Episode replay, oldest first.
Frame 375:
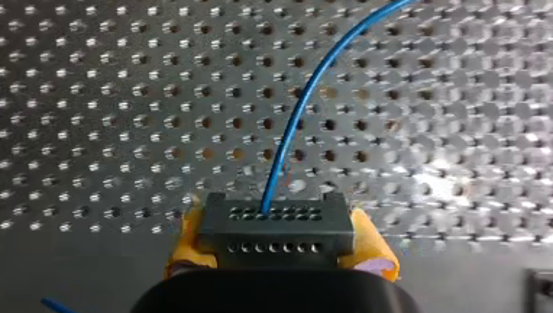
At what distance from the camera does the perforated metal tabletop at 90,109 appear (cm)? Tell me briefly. It's 28.0 centimetres away.
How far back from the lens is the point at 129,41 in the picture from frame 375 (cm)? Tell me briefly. 28.0 centimetres, roughly.
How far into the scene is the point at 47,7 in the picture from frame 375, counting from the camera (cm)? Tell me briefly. 28.0 centimetres from the camera.
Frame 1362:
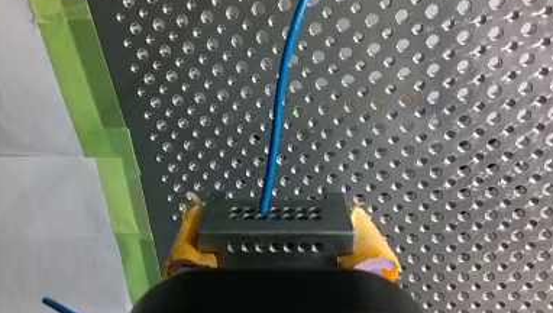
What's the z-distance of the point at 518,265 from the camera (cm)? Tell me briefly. Depth: 36.2 centimetres.
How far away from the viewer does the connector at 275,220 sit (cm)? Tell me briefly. 11.8 centimetres or so.
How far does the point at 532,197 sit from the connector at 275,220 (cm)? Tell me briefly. Approximately 29.7 centimetres.
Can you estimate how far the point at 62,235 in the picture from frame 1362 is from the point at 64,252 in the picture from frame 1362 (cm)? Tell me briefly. Straight line: 2.3 centimetres.
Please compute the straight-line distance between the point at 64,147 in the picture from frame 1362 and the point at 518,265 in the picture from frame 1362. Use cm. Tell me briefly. About 40.9 centimetres, straight-line.
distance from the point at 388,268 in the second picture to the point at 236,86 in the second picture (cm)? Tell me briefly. Roughly 25.5 centimetres.
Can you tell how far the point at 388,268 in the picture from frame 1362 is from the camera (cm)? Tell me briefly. That's 11.4 centimetres.
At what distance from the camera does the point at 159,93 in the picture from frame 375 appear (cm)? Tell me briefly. 28.0 centimetres from the camera.
